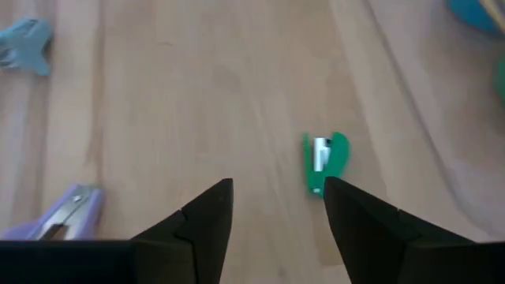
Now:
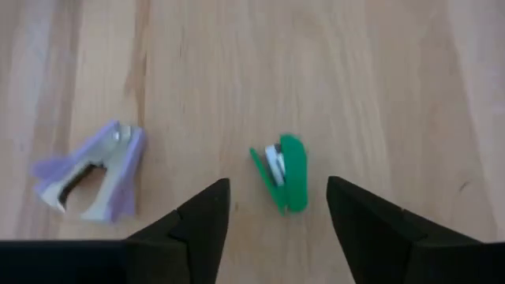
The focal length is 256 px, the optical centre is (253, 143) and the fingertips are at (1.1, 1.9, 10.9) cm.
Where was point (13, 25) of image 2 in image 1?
out of view
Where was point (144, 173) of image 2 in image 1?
[104, 226]
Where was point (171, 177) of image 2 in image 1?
[128, 228]
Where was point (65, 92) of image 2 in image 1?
[39, 166]
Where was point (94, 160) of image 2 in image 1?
[59, 220]
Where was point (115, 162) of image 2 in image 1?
[77, 219]
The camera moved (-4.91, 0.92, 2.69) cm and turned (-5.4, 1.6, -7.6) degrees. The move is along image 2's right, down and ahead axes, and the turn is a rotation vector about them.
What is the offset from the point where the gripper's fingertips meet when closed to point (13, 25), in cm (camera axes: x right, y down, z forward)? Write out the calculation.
Match in image 1: out of view, so can't triangulate
Depth by eye ≈ 17.5 cm
Right of the camera ≈ -16.6 cm
Down from the camera ≈ -8.1 cm
Offset = (right, down, depth) - fingertips = (-16.6, -8.1, 17.5) - (1.1, 1.9, 10.9) = (-17.7, -10.0, 6.6) cm
Between the fingers? no
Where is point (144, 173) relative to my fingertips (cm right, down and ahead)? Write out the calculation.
Match in image 1: (104, 226)
Lens distortion: small
Without the rotation = (104, 226) rotated by (5.4, -1.6, 7.6) degrees = (90, 181)
Disparity in x = 90 - 144 = -54 px
Pixels from centre = 90 - 253 = -163 px
Depth = (focal length · move right - pixels from centre · move ahead) / disparity = (256 · (-4.91) - (-163) · 2.69) / (-54) = (-1256.96 - (-438.47)) / (-54) = -818.49 / (-54) = 15.2 cm
Right of the camera = (x - centre x) · depth / focal length = (144 - 253) · 15.2 / 256 = -6.5 cm
Down from the camera = (y - centre y) · depth / focal length = (173 - 143) · 15.2 / 256 = 1.8 cm
Offset = (right, down, depth) - fingertips = (-6.5, 1.8, 15.2) - (1.1, 1.9, 10.9) = (-7.6, -0.1, 4.3) cm
Between the fingers? no
